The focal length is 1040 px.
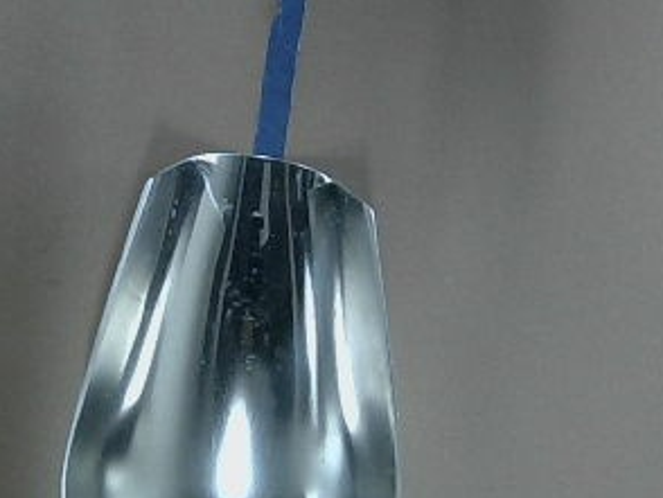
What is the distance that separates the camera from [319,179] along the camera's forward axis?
32.4 centimetres

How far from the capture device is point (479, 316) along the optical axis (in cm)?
34.7

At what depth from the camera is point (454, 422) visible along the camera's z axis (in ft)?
1.141

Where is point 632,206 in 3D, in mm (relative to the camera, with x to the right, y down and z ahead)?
(97, -14, 352)

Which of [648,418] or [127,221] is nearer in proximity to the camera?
[127,221]

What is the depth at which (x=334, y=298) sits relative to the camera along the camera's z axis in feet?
1.045

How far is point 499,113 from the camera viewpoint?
0.344 meters

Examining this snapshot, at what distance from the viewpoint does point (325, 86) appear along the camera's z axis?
0.335m

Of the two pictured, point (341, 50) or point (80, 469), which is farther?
point (341, 50)

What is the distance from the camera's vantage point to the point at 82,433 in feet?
0.994

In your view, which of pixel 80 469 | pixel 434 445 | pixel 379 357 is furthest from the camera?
pixel 434 445

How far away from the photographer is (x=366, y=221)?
0.326 metres

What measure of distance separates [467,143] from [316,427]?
0.341 ft

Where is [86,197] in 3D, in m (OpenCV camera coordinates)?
(-0.078, -0.017, 0.326)

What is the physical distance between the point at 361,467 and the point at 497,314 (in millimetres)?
71

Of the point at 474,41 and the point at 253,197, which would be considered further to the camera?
the point at 474,41

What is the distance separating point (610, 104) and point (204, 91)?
13.1 cm

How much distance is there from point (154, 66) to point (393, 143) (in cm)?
8.0

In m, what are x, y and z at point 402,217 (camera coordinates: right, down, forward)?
(0.023, -0.010, 0.342)

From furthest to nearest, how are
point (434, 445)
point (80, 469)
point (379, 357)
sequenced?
1. point (434, 445)
2. point (379, 357)
3. point (80, 469)

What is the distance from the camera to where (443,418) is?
0.347 meters

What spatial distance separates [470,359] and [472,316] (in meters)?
0.014
